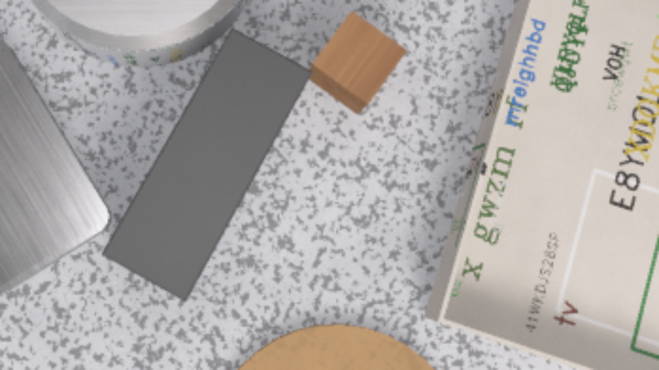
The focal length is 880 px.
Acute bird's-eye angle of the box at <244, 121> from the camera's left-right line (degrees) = 62
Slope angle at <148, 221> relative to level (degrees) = 0
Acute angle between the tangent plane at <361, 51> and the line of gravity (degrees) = 90
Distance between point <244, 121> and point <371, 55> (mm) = 51
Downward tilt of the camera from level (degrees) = 82
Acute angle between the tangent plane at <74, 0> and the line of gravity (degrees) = 90
